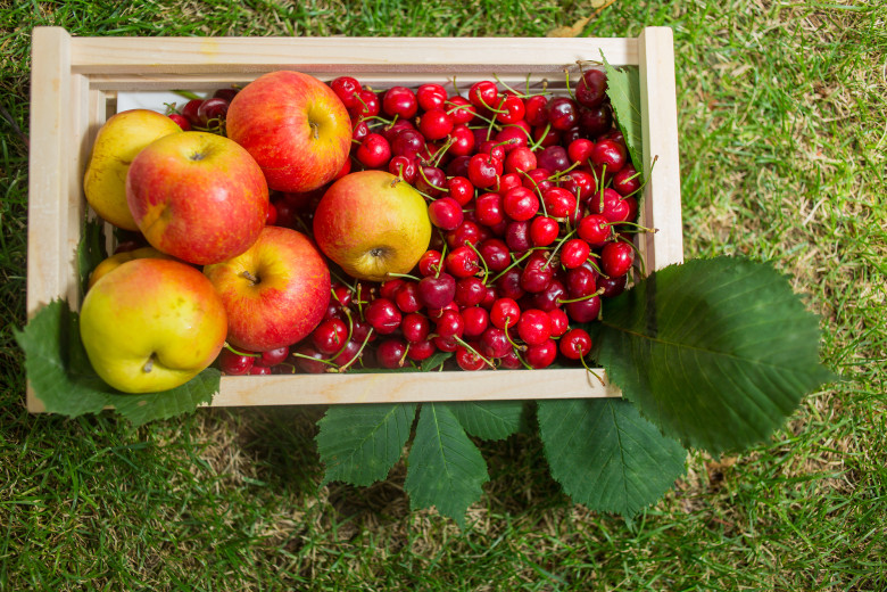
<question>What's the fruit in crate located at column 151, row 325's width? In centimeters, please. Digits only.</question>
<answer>7.7</answer>
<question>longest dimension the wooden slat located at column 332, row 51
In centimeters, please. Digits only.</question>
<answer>34.1</answer>
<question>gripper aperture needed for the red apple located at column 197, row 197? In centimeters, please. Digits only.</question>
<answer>7.8</answer>
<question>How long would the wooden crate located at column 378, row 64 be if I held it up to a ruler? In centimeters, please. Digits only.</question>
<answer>38.5</answer>
